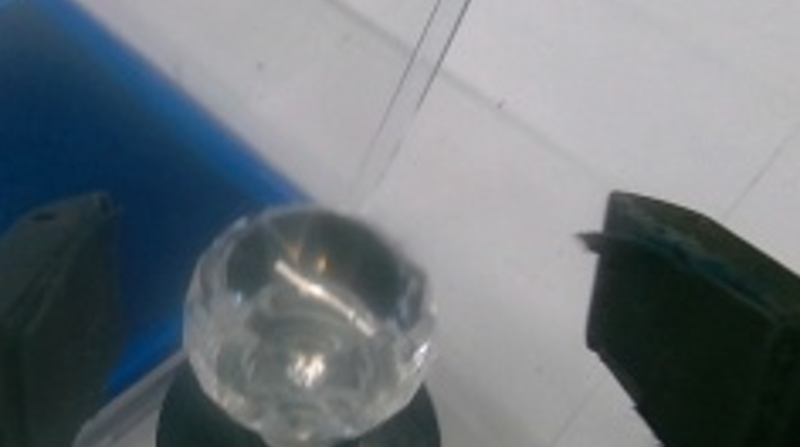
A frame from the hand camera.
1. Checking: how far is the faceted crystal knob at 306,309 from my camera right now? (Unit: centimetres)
Around 9.6 cm
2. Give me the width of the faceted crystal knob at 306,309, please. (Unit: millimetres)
Around 32 mm
